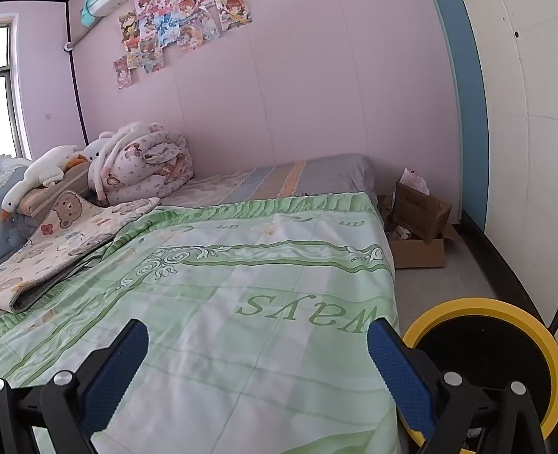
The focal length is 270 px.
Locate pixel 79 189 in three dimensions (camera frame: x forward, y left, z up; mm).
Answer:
(1405, 1276, 262)

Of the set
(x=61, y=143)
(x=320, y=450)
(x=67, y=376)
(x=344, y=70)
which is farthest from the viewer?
(x=61, y=143)

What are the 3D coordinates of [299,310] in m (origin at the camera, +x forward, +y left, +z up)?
(0.403, -0.032, -0.127)

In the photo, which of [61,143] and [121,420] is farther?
[61,143]

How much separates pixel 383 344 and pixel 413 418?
3.5 cm

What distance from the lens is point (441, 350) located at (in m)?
0.35

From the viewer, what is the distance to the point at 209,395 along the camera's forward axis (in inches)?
10.57

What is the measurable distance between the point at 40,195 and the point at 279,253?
1.58 m

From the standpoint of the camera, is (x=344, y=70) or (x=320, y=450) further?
(x=344, y=70)

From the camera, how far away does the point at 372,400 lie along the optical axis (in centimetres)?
24.1

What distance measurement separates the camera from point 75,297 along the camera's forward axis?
1.753 ft

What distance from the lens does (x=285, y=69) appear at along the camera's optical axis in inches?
57.81

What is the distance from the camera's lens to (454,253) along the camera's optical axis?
136.7 cm

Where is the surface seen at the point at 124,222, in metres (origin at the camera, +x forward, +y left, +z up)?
(1.010, 0.640, 0.027)

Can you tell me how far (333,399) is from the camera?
25.3 centimetres

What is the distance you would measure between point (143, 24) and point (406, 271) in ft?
8.12

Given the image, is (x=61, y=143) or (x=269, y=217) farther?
(x=61, y=143)

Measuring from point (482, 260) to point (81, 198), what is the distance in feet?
7.71

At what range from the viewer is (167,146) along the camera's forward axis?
1.56 metres

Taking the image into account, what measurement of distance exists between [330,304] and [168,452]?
1.029 feet

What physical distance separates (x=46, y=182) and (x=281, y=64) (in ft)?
5.52

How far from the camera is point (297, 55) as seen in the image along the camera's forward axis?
1410 mm

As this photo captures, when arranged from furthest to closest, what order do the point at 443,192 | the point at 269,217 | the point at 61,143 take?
1. the point at 61,143
2. the point at 443,192
3. the point at 269,217
